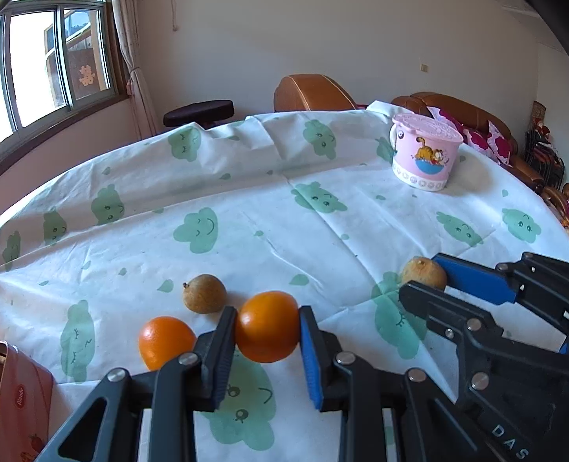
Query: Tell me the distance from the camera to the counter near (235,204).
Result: Approx. 24.7 centimeters.
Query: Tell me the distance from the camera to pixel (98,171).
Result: Approx. 23.2 centimeters.
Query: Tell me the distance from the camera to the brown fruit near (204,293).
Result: Approx. 13.8 centimeters.
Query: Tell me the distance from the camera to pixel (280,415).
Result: Approx. 9.7 centimeters.
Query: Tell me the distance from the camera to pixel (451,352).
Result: Approx. 11.7 centimeters.
